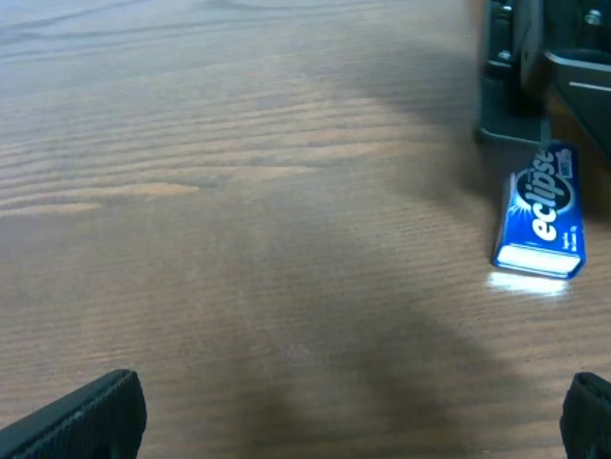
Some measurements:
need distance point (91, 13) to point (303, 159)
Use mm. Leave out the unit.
312
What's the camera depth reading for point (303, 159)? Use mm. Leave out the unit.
294
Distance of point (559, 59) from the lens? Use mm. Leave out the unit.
106
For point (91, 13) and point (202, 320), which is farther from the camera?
point (91, 13)
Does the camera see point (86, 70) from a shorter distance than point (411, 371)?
Nope
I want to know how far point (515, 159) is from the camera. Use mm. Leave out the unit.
256
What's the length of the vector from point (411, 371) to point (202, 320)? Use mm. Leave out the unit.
105
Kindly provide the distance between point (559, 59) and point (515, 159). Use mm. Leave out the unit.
162
